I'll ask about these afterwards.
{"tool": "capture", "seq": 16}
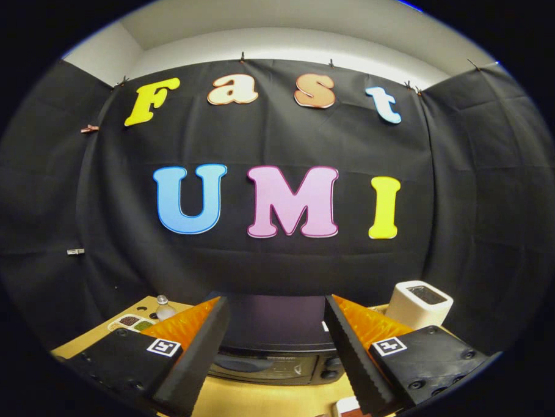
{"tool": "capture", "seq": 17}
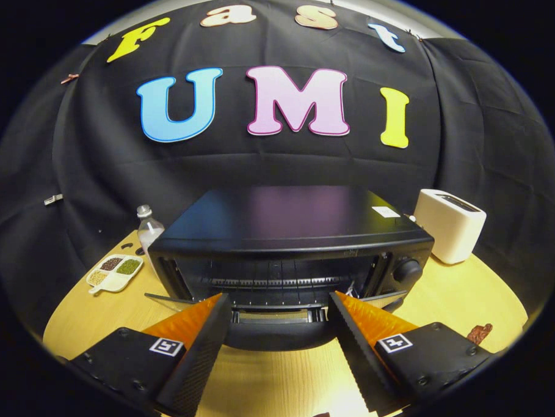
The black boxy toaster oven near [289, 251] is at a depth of 171 mm.
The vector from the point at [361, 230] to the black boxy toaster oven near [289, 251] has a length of 85 mm.
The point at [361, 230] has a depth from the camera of 197 mm.
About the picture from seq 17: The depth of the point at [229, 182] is 661 mm.
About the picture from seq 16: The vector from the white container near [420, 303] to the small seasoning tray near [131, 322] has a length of 833 mm.
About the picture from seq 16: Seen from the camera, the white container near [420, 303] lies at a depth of 340 mm.
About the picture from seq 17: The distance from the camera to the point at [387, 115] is 608 mm.
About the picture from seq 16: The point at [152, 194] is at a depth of 733 mm.
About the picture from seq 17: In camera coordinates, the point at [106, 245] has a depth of 579 mm.
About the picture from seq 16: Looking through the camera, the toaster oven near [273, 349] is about 232 mm away.
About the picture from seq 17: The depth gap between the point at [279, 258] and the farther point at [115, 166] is 367 mm.
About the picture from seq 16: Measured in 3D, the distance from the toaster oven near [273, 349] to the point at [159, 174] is 820 mm.
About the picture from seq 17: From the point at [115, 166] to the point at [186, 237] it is 644 mm.
